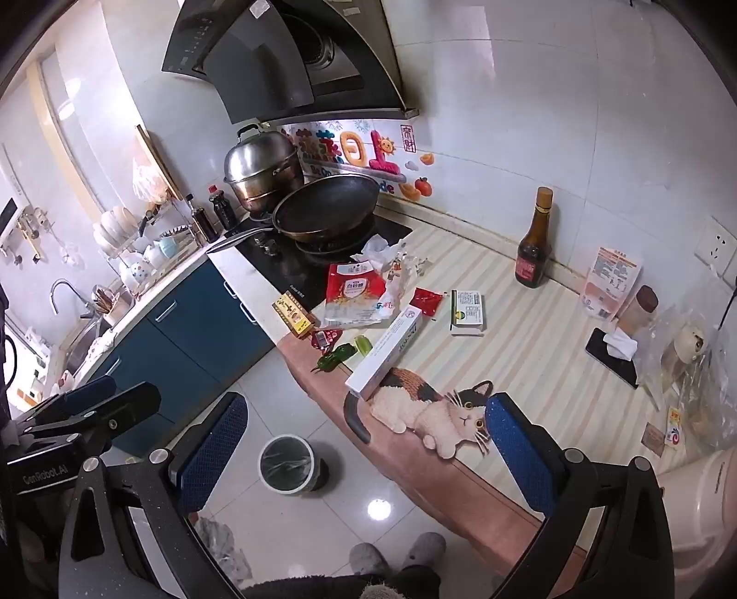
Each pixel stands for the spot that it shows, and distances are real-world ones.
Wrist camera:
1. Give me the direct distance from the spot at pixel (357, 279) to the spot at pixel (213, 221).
About 32.8 in, straight-line.
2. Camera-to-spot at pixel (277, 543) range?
It's 35.8 in away.
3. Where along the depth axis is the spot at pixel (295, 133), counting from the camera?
It's about 40.0 in away.
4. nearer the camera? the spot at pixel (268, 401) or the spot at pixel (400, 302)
Closer: the spot at pixel (400, 302)
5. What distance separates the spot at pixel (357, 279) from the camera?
The camera is 28.1 in from the spot at pixel (357, 279).
